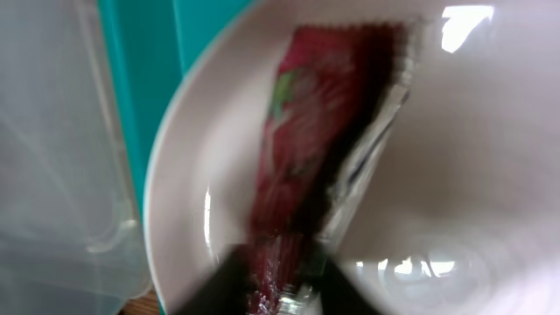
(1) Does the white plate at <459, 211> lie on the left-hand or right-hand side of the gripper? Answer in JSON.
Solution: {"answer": "right"}
